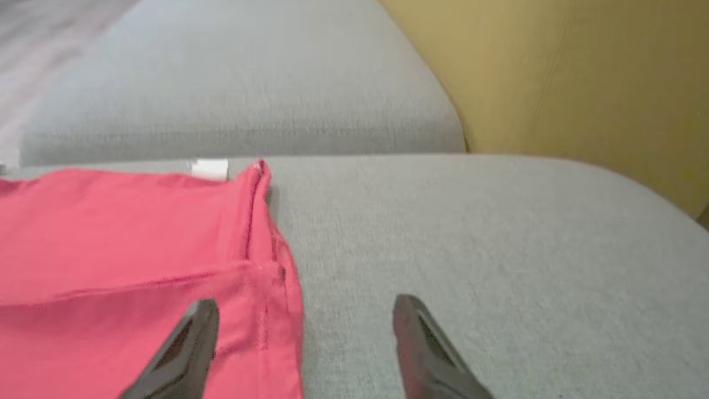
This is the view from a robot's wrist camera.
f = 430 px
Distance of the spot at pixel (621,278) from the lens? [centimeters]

It's 27.8 cm away.

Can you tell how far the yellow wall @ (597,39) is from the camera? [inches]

Approximately 18.5 in.

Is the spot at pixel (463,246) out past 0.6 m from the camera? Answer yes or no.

No.

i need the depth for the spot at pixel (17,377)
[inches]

Depth: 6.8 in.

